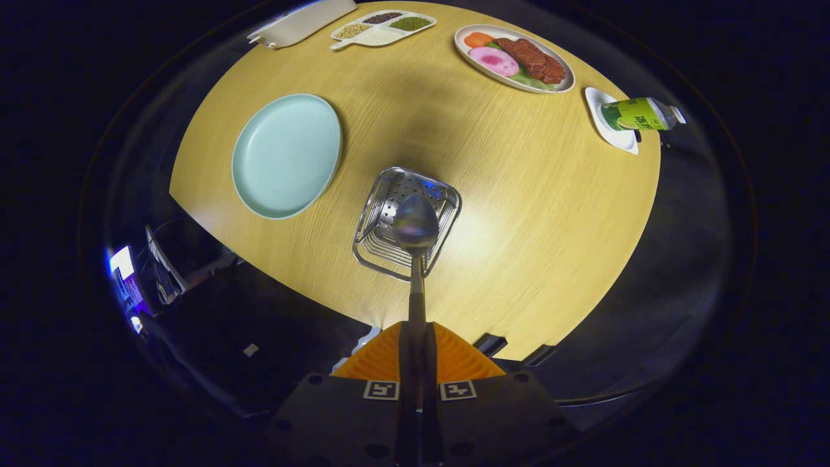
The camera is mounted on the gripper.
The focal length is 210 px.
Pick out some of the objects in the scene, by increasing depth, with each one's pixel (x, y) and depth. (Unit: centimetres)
- light blue plate: [285, 157], 24.2 cm
- metal wire basket: [375, 246], 28.5 cm

